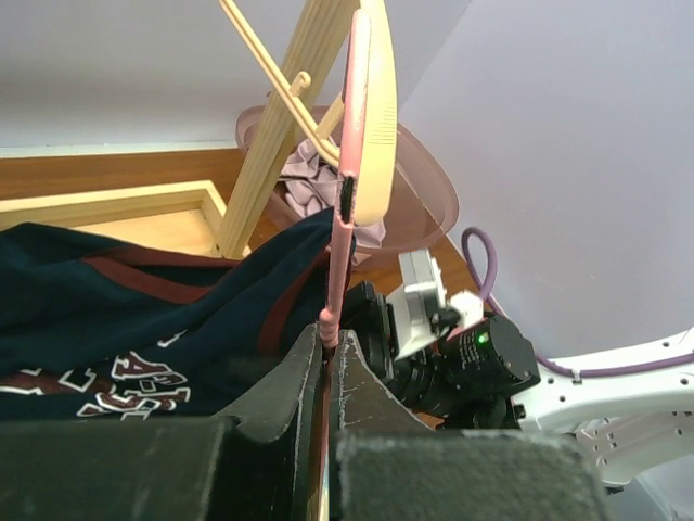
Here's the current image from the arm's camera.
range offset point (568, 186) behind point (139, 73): 19 centimetres.
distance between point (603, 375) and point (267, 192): 39 centimetres.
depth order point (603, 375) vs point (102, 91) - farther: Point (102, 91).
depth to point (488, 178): 92 centimetres.
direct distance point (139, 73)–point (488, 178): 69 centimetres.
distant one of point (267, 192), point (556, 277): Point (556, 277).
